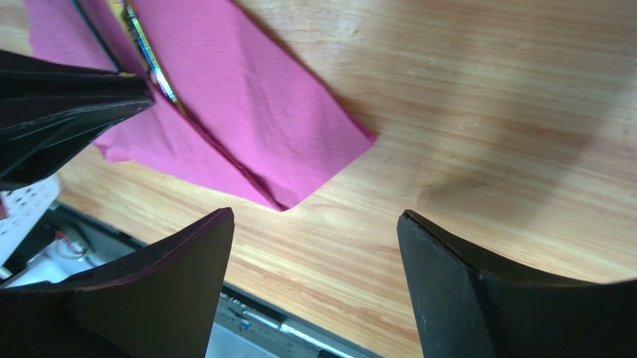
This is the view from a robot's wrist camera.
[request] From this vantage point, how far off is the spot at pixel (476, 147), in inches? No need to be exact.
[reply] 5
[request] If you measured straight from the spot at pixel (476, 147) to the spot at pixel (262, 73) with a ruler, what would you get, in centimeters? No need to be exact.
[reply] 10
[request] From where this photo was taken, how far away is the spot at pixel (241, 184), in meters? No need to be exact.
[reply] 0.21
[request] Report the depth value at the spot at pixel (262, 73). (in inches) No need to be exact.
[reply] 6
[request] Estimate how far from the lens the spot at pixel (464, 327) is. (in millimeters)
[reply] 83
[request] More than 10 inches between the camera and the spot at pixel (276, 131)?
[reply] No.
